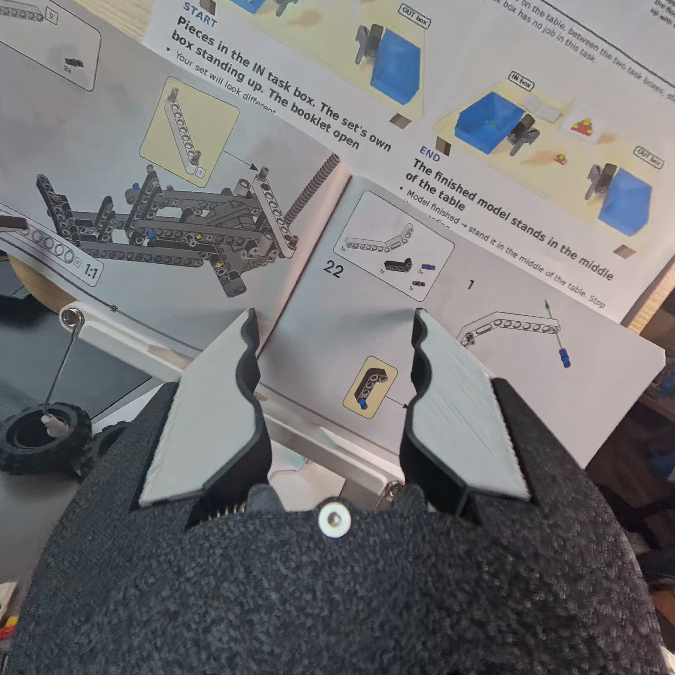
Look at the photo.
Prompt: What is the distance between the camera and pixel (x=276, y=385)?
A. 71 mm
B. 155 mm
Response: B

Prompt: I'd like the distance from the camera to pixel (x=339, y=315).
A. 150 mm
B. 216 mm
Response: A

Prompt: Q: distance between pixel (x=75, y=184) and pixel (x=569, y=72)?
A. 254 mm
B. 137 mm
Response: A

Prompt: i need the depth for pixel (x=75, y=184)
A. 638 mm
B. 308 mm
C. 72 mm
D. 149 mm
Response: D

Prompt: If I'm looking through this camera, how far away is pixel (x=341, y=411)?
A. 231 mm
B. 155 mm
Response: B

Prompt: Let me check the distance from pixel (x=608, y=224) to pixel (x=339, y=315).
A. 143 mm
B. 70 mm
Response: A

